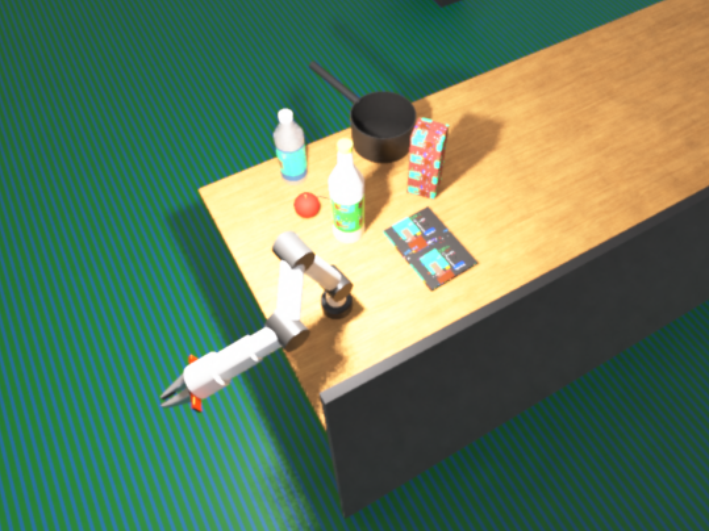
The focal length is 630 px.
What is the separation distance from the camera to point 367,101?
1.640 metres

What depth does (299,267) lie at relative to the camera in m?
1.100

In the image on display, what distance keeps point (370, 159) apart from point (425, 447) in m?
0.753

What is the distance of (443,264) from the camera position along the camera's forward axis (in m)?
1.441

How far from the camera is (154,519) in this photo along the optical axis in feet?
5.911

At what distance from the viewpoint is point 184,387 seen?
116.3cm

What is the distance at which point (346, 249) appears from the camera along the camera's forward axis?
1.481 m

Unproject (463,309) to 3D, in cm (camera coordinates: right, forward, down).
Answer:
(24.4, 139.0, 9.8)

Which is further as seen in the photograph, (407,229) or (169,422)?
(169,422)

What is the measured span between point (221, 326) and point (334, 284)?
0.952 metres

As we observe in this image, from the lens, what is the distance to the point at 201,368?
1.113m

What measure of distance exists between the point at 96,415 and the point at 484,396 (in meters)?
1.206

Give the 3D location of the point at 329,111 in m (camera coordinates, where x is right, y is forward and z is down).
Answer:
(-0.105, 2.639, -0.655)

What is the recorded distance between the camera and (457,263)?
1442mm

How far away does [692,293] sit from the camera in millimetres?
1882

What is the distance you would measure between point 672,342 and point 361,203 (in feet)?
4.256

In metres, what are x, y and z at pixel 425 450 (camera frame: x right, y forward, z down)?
(0.185, 1.628, 0.479)

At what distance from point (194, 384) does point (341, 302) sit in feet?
1.216

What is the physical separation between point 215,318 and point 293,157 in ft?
2.744
